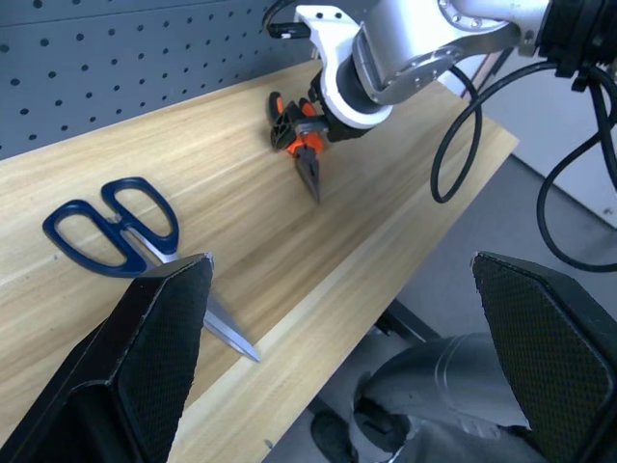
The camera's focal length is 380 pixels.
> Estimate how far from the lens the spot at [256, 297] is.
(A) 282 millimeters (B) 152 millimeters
(A) 282 millimeters
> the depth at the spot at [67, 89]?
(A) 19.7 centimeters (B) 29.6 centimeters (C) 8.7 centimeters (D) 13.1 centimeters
(B) 29.6 centimeters
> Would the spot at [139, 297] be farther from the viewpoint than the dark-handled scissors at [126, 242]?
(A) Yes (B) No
(B) No
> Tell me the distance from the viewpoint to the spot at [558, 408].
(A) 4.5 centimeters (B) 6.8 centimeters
(B) 6.8 centimeters
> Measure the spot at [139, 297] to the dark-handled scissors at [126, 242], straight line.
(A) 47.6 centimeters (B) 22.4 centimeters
(B) 22.4 centimeters
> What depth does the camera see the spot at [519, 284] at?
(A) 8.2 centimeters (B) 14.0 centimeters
(A) 8.2 centimeters
